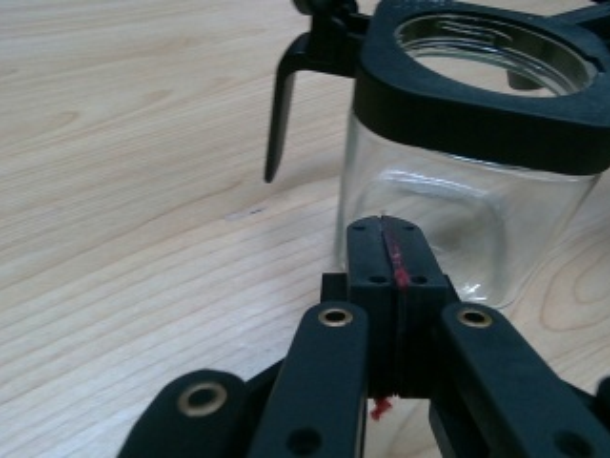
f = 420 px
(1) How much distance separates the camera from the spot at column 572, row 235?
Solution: 177 mm.
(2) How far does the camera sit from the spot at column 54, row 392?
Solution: 128 mm.
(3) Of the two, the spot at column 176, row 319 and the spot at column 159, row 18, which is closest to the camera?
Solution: The spot at column 176, row 319.
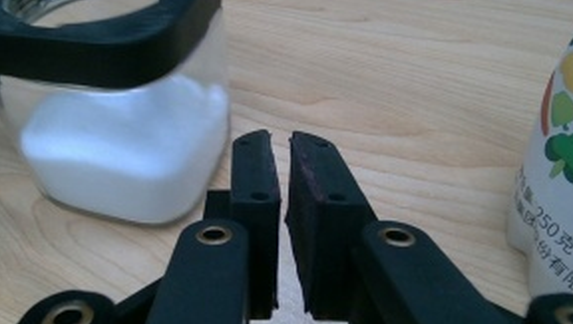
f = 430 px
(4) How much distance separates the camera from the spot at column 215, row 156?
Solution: 181 mm.
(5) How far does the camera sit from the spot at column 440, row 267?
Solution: 65 mm.
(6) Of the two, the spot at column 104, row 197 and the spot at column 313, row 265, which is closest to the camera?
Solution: The spot at column 313, row 265.
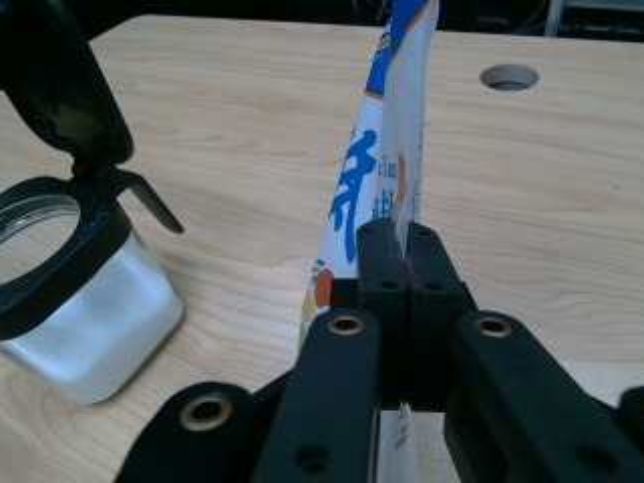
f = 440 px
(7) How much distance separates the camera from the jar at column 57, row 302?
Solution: 182 mm.
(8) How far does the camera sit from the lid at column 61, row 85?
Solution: 187 mm.
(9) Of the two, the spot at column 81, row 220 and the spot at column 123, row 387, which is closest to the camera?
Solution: The spot at column 81, row 220.
